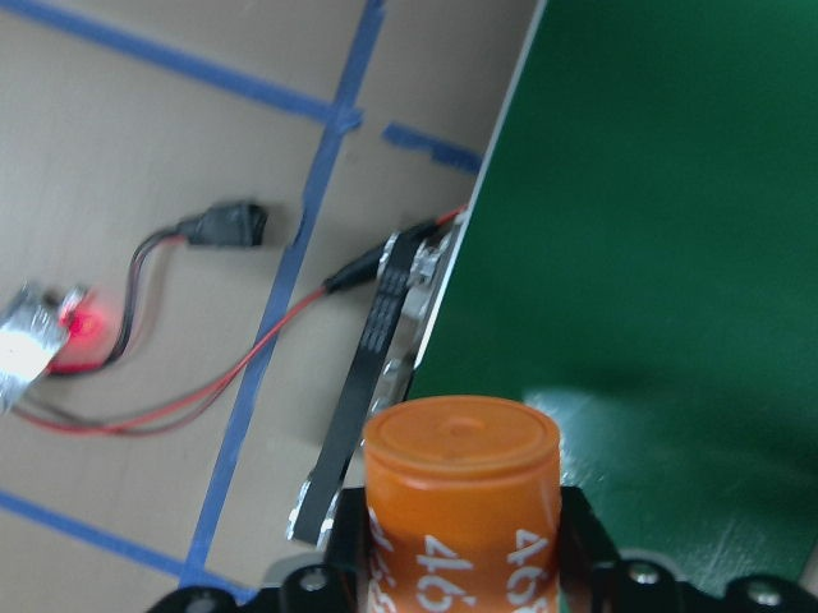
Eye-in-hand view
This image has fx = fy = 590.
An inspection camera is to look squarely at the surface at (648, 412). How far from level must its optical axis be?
89°
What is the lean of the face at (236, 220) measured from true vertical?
85°
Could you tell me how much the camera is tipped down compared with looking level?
81°
